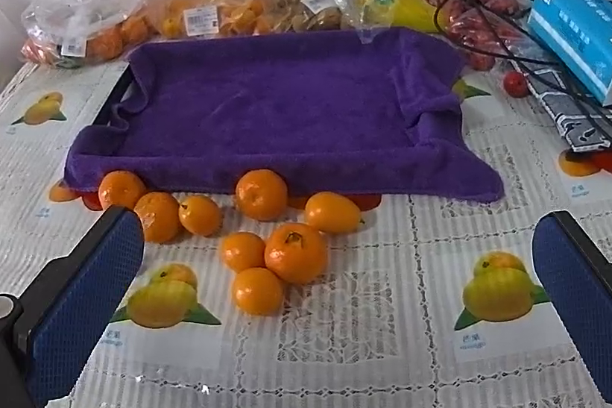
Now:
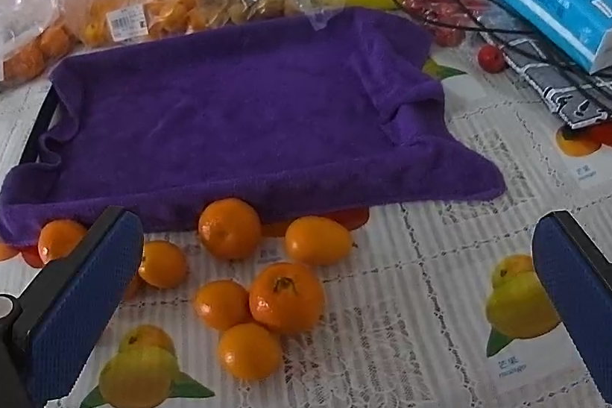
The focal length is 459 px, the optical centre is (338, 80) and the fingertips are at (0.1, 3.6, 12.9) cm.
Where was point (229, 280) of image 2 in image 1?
[253, 233]
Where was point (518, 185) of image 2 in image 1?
[515, 194]
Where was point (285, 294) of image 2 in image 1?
[294, 246]
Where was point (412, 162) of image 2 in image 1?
[421, 159]
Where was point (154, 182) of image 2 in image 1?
[206, 152]
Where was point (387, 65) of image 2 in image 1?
[418, 79]
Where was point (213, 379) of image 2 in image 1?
[223, 310]
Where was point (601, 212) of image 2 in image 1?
[586, 227]
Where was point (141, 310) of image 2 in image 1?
[176, 251]
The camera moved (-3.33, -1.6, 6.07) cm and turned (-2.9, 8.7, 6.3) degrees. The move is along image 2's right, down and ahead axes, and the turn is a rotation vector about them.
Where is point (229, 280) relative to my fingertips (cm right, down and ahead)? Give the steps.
In image 1: (253, 233)
Lens distortion: too large to triangulate
Depth by eye ≈ 25.1 cm
Right of the camera ≈ -6.5 cm
Down from the camera ≈ 12.0 cm
From the fingertips = (right, down, depth) - fingertips = (-6.5, 12.0, 25.1) - (0.1, 3.6, 12.9) = (-6.6, 8.4, 12.2) cm
Between the fingers? no
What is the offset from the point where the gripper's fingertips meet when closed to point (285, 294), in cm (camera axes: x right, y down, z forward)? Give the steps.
In image 1: (294, 246)
Lens distortion: too large to triangulate
Depth by eye ≈ 23.0 cm
Right of the camera ≈ -2.9 cm
Down from the camera ≈ 11.7 cm
From the fingertips = (right, down, depth) - fingertips = (-2.9, 11.7, 23.0) - (0.1, 3.6, 12.9) = (-3.0, 8.1, 10.1) cm
Between the fingers? no
